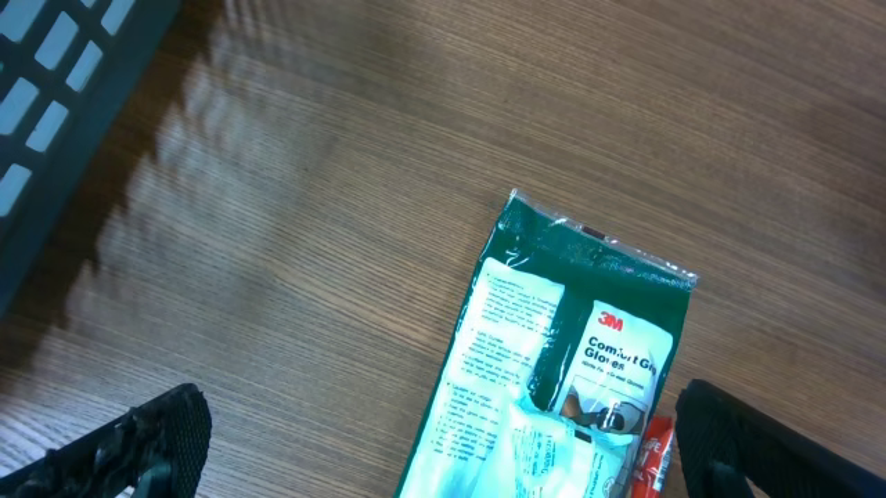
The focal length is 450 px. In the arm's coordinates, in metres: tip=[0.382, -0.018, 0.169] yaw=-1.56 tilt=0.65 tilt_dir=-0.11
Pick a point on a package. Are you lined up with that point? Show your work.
Package: pixel (571, 323)
Where the gripper would land if lowered vertically: (415, 362)
Gap right in the picture ≈ 0.092 m
Gap up in the picture ≈ 0.024 m
Picture right, in the arm's axes = (cos(yaw), sin(yaw)) = (cos(-1.56), sin(-1.56)) = (0.011, -1.000)
Picture up, in the arm's axes = (-sin(yaw), cos(yaw)) = (1.000, 0.011)
Move = gap right × picture right + gap up × picture up = 0.092 × (0.011, -1.000) + 0.024 × (1.000, 0.011) = (0.025, -0.092) m
New position = tip + move = (0.382, -0.018) + (0.025, -0.092) = (0.407, -0.110) m
Distance to move = √(0.025² + (-0.092)²) = 0.095 m
Lined up (within 0.02 m)? 0.095 ≥ 0.02, so no
